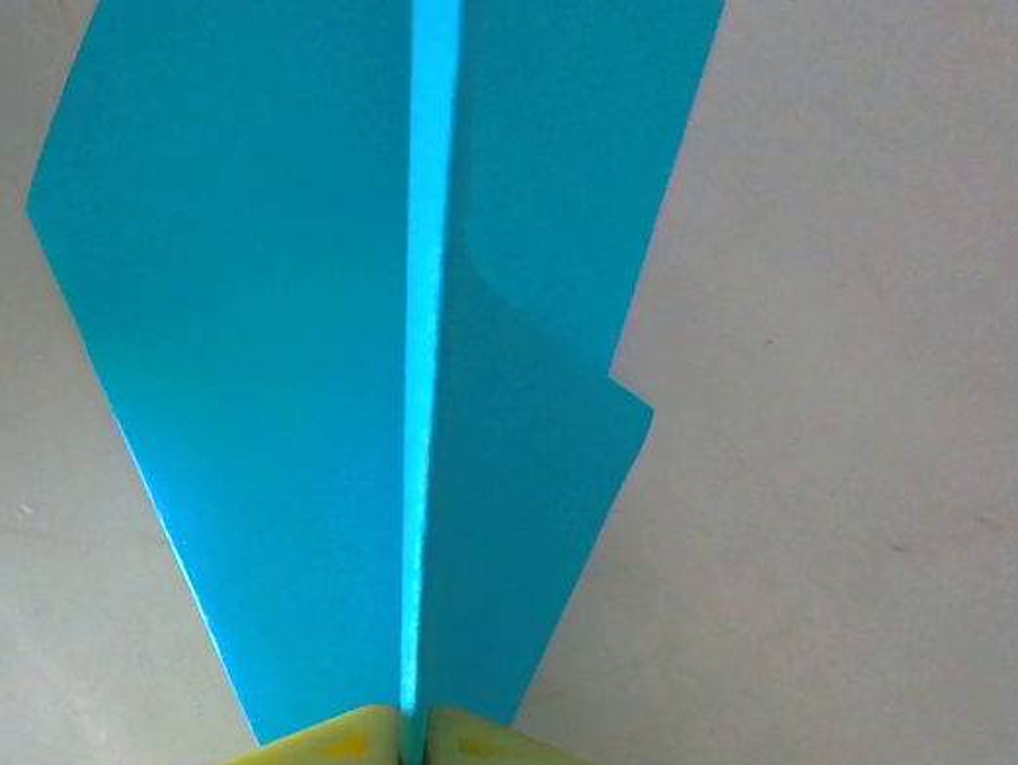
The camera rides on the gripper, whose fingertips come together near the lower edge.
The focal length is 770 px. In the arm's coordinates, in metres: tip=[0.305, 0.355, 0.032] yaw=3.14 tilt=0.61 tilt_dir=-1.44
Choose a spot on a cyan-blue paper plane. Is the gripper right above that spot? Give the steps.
Cyan-blue paper plane: pixel (348, 229)
Where the gripper would land: (424, 715)
Error right in the image ≈ -0.011 m
Error up in the image ≈ 0.073 m
Image right, in the arm's axes = (cos(yaw), sin(yaw)) = (cos(3.14), sin(3.14)) = (-1.000, 0.002)
Image up, in the arm's axes = (-sin(yaw), cos(yaw)) = (-0.002, -1.000)
Move = error right × image right + error up × image up = -0.011 × (-1.000, 0.002) + 0.073 × (-0.002, -1.000) = (0.011, -0.073) m
New position = tip + move = (0.305, 0.355) + (0.011, -0.073) = (0.316, 0.282) m
Length of the move = √(0.011² + (-0.073)²) = 0.074 m
Lined up (within 0.02 m)? 0.074 ≥ 0.02, so no
